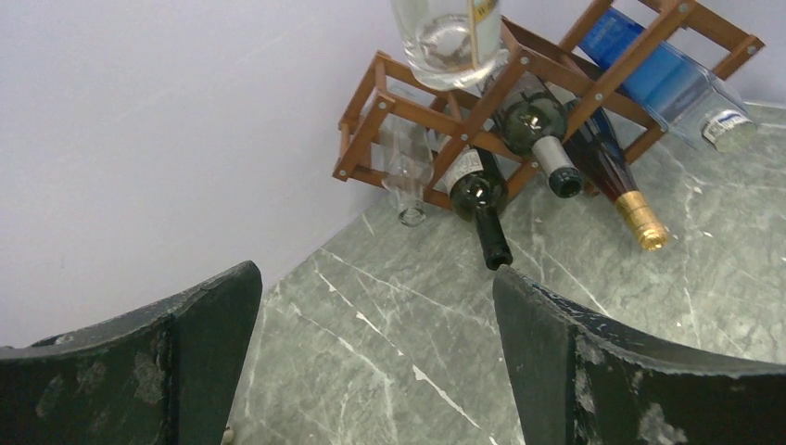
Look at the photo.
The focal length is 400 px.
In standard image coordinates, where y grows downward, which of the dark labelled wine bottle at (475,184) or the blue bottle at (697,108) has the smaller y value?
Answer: The blue bottle.
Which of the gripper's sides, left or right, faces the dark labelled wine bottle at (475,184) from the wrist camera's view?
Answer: Right.
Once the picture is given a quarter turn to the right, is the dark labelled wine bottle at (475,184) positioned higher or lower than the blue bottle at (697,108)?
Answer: Higher.
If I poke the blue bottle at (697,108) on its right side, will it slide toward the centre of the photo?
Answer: Yes.
